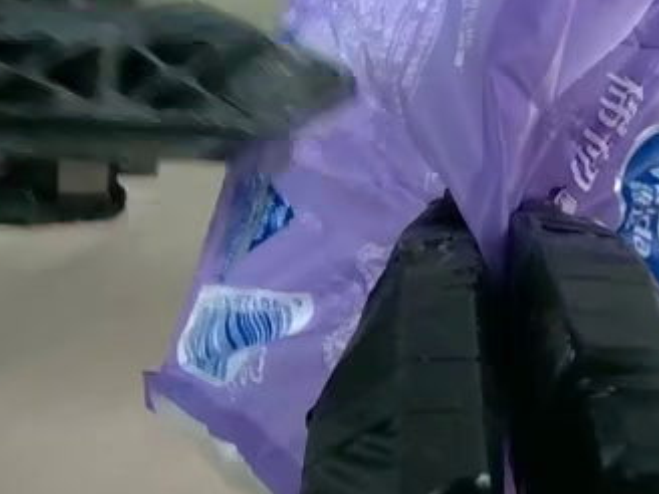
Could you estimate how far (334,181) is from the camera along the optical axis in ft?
0.404

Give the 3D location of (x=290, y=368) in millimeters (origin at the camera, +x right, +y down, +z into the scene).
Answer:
(-6, 18, 121)

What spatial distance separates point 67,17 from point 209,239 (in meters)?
0.050

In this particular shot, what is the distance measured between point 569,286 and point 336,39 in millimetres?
78

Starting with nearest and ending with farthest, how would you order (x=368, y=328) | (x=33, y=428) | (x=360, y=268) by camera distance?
(x=368, y=328)
(x=360, y=268)
(x=33, y=428)

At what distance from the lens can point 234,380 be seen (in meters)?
0.127

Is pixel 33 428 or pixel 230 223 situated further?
pixel 33 428

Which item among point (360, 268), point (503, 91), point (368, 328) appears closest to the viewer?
point (368, 328)

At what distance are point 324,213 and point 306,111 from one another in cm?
2.0

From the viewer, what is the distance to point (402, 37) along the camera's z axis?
0.362ft

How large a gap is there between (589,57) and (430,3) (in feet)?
0.076

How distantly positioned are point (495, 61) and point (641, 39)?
0.029 meters

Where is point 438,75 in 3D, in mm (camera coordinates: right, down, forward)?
(14, -22, 99)

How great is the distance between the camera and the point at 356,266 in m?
0.116

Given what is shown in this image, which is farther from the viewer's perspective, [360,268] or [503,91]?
[360,268]

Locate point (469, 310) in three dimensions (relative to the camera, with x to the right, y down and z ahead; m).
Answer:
(0.012, 0.005, 0.068)

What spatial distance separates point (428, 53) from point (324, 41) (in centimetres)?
3.8

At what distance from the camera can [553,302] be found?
2.66 inches

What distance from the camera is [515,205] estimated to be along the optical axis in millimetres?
91

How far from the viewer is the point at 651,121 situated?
10.9 cm

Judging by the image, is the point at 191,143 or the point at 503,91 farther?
the point at 191,143

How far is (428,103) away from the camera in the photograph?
0.323 feet

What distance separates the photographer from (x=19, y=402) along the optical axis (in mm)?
267
